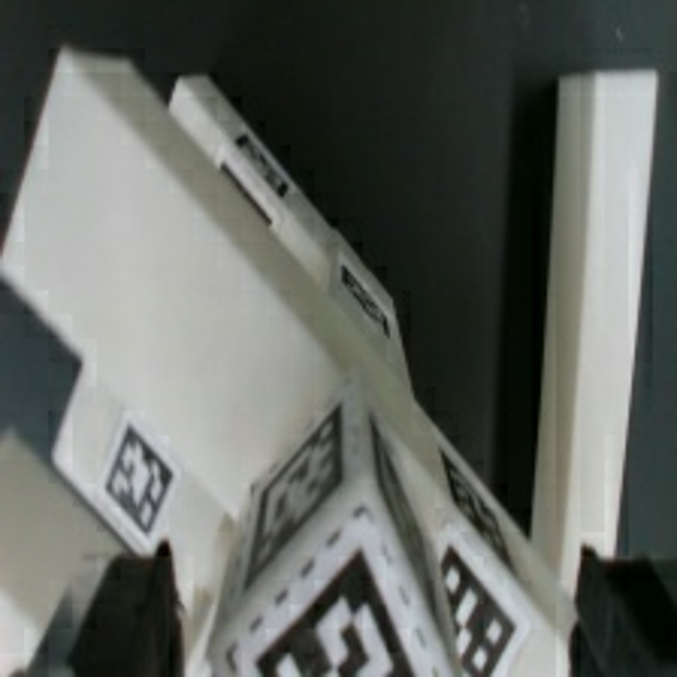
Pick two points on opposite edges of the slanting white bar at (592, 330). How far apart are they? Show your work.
Physical span ≈ 3.0 cm
Endpoints: (548, 328), (632, 333)
Apparent span = √((632 − 548)² + (333 − 328)²) = 84 px
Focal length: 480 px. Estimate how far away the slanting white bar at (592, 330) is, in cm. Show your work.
Depth = focal length × physical span ÷ apparent span = 480 × 3.0 ÷ 84 = 17.1 cm
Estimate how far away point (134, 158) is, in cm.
9.5
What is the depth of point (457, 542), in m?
0.107
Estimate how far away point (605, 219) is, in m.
0.165
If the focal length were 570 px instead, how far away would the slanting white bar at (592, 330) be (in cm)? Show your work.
Depth = focal length × physical span ÷ apparent span = 570 × 3.0 ÷ 84 = 20.4 cm
